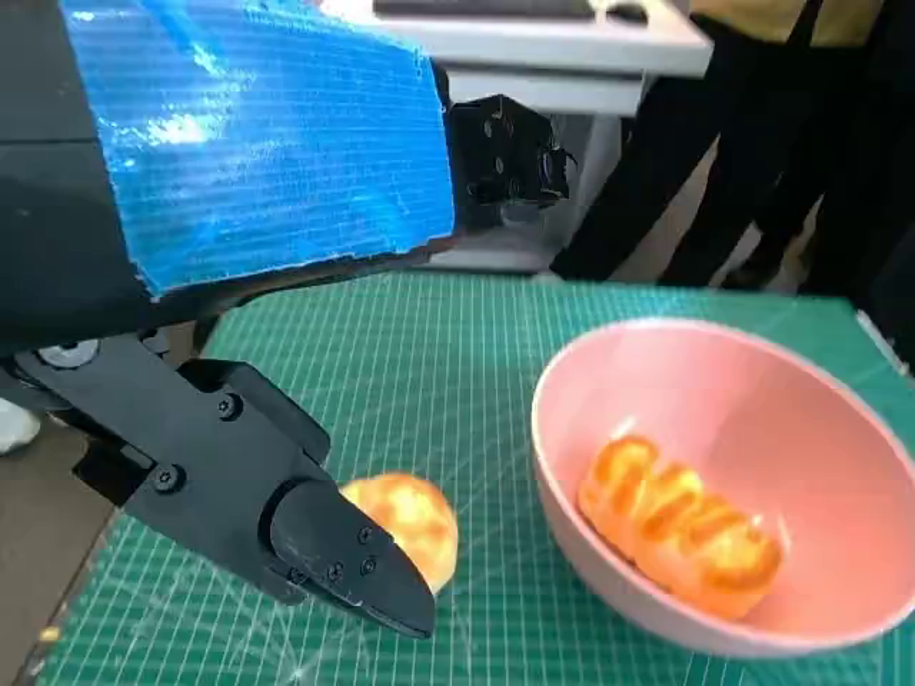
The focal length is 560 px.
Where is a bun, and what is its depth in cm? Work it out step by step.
Location: (412, 528)
Opposite edges: (375, 476), (455, 562)
Size in the image = sqrt((455 - 375)^2 + (562 - 476)^2) = 117 px
Actual size ≈ 6.5 cm
Distance = focal length * actual size / size in the image = 560 * 6.5 / 117 = 31.1 cm
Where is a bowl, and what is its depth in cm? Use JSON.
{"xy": [779, 408], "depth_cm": 34.4}
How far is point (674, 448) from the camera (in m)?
0.38
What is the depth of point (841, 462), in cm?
31.3
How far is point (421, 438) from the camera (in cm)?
39.9
